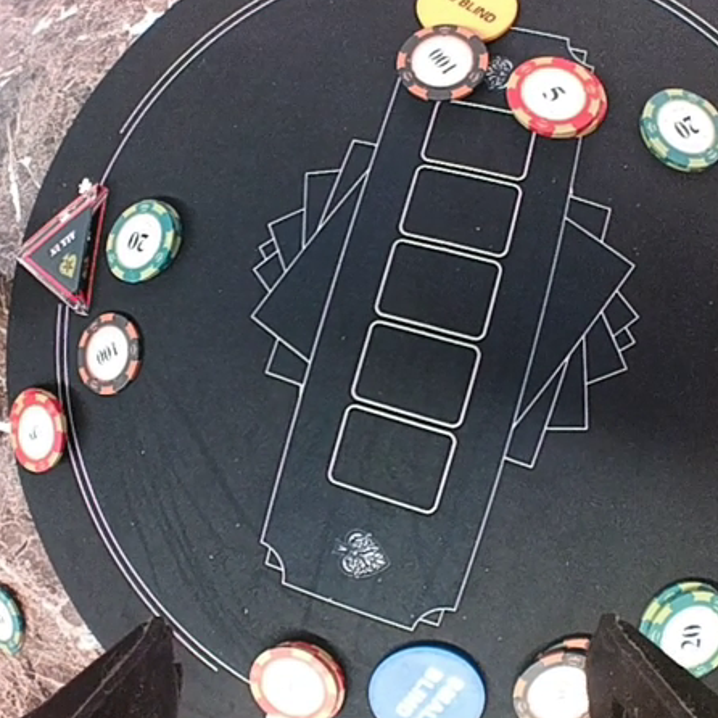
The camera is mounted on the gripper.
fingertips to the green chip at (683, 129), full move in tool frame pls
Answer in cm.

right: 13 cm; up: 10 cm; forward: 16 cm

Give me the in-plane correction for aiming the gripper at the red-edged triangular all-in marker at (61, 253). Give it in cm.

left: 17 cm; up: 4 cm

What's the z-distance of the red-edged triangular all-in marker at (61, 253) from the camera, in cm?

approximately 25 cm

